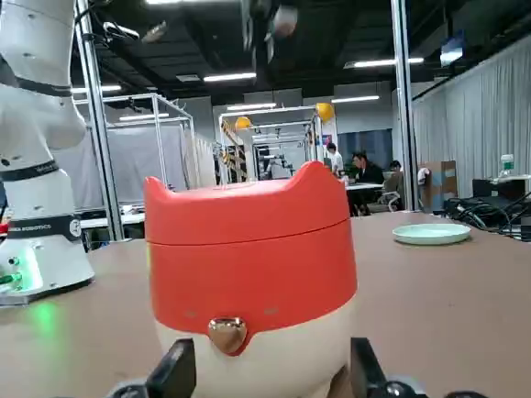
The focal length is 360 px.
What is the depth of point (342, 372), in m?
0.334
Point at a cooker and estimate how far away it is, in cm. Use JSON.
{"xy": [276, 285], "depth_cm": 23.9}
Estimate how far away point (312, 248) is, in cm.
24.5
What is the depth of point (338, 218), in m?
0.264
